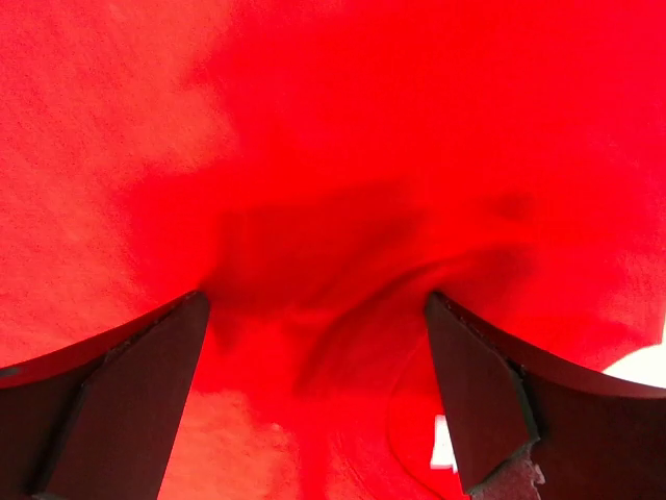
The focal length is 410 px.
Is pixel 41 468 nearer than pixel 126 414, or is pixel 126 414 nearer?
pixel 41 468

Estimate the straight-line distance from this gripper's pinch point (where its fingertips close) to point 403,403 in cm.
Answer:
6.2

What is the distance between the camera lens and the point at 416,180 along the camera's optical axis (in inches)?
4.81

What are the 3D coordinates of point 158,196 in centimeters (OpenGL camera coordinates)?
(-5.4, 1.8, -12.4)

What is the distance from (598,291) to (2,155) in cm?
19.7

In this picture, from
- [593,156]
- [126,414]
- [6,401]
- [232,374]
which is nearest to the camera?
[6,401]

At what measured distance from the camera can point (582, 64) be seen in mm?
105

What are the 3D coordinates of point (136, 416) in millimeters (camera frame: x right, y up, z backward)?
(-47, -38, -97)

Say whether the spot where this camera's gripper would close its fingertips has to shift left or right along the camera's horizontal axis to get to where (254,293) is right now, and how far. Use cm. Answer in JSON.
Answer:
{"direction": "left", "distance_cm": 2.1}

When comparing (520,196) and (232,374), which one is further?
(232,374)

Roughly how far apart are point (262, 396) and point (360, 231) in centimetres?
8.5

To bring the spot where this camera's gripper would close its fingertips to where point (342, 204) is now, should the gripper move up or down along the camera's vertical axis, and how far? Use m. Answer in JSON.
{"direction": "up", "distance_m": 0.032}

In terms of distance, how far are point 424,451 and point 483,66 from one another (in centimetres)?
16.1

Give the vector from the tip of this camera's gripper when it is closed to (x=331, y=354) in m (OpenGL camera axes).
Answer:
(0.006, -0.021, -0.008)

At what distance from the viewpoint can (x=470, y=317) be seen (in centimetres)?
11.6

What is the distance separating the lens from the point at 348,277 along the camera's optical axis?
0.454 feet

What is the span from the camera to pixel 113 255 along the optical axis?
13.5cm

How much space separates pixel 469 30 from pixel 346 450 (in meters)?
0.171

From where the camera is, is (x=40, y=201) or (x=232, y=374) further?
(x=232, y=374)

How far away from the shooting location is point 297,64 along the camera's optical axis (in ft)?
0.346

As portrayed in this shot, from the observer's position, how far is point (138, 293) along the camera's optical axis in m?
0.142

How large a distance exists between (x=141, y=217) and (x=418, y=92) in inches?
3.60

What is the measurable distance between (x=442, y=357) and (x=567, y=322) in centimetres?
5.6

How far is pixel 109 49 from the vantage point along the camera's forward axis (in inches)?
4.10

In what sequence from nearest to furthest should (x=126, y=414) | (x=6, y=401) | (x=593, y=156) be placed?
(x=6, y=401)
(x=126, y=414)
(x=593, y=156)

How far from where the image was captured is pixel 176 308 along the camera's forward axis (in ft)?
0.402

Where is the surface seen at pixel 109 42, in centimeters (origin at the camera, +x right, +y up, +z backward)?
(-5.7, 5.5, -10.3)
